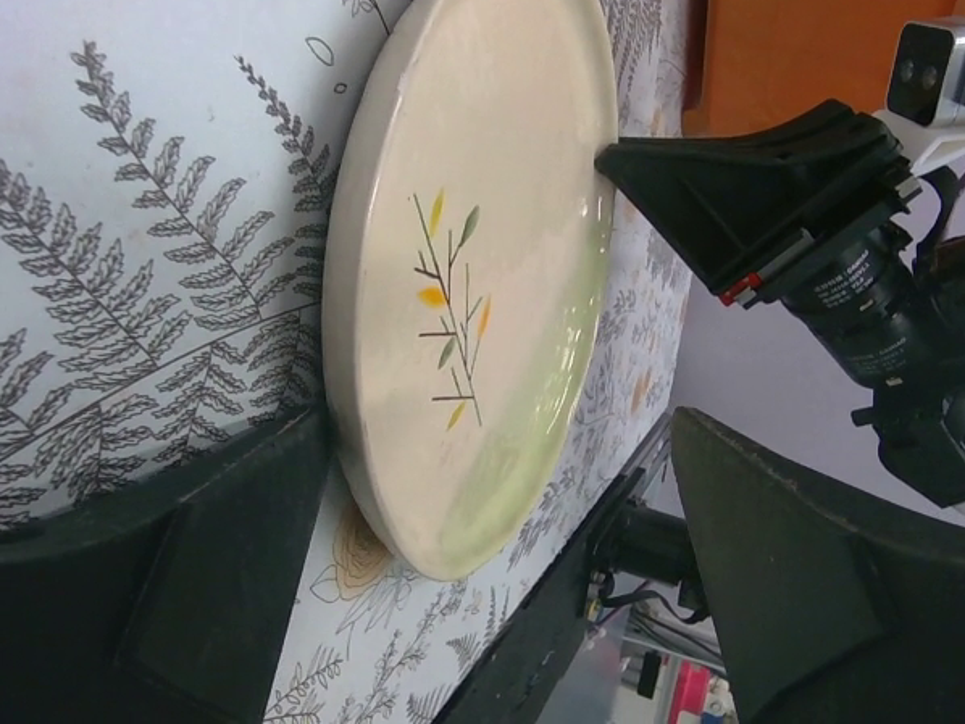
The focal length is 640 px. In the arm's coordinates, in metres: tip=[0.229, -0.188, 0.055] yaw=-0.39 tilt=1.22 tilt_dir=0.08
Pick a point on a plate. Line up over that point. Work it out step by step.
Plate: at (472, 216)
Spot straight below the gripper: (376, 391)
Gap right in the image ≈ 0.054 m
Gap up in the image ≈ 0.033 m
Image right, in the arm's axes = (cos(yaw), sin(yaw)) = (cos(-0.39), sin(-0.39)) = (0.925, -0.380)
Image up, in the arm's axes = (-sin(yaw), cos(yaw)) = (0.380, 0.925)
Move = gap right × image right + gap up × image up = 0.054 × (0.925, -0.380) + 0.033 × (0.380, 0.925) = (0.062, 0.010) m
New position = tip + move = (0.229, -0.188) + (0.062, 0.010) = (0.291, -0.178) m
Distance to move = √(0.062² + 0.010²) = 0.063 m
Lined up already (within 0.02 m)? 0.063 ≥ 0.02, so no
